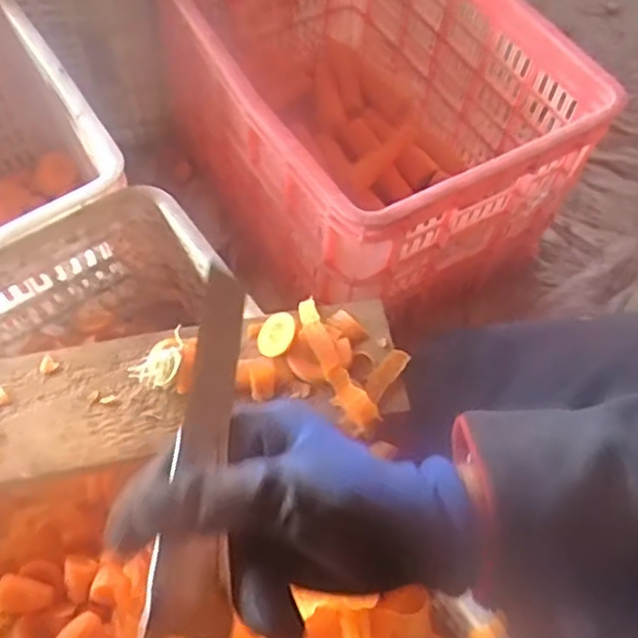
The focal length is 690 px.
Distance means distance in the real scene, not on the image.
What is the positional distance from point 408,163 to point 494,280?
21.6 centimetres

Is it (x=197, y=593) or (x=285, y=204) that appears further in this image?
(x=285, y=204)

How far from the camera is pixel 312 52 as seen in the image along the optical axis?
1066mm

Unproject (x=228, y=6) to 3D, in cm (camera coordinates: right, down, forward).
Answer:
(-12.4, -42.8, 93.0)

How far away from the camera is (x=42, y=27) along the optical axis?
817 millimetres

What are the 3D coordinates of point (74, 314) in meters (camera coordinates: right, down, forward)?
(-0.261, -0.006, 0.729)

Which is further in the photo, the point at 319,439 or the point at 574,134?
the point at 574,134

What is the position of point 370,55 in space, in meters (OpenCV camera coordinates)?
(0.077, -0.398, 1.036)

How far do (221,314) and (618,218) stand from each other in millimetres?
856

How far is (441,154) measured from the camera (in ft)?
3.363

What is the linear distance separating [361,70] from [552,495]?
0.873m

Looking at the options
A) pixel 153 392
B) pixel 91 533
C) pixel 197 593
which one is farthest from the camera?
pixel 91 533

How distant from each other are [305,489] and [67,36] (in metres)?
0.768

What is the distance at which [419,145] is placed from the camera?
102.4 centimetres

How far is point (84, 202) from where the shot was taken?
2.094 feet

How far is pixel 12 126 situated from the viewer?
2.994 feet

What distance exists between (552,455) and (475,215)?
46.4 cm

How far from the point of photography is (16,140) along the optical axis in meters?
0.929

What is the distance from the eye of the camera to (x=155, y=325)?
0.828 meters

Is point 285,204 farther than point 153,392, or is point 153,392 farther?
point 285,204

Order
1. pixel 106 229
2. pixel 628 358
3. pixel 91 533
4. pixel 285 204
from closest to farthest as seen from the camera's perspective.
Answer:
pixel 628 358, pixel 91 533, pixel 106 229, pixel 285 204

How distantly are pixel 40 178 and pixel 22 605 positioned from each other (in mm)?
582

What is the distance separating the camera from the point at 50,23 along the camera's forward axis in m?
0.819
